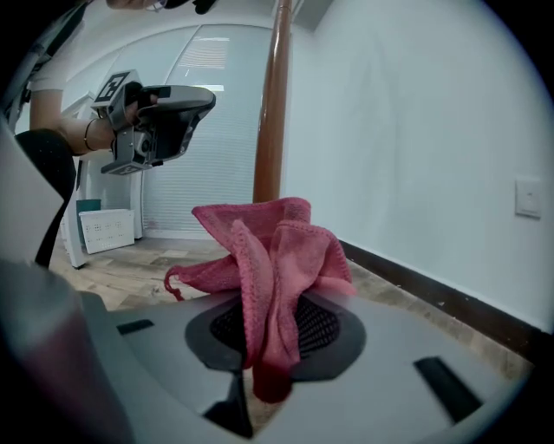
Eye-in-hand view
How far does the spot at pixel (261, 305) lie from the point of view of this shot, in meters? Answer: 0.075
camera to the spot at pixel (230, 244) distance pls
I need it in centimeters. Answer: 8.9
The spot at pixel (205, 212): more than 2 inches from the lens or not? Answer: Yes
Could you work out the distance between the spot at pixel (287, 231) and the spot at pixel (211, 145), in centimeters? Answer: 96.4
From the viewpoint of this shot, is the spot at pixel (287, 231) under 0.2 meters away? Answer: Yes
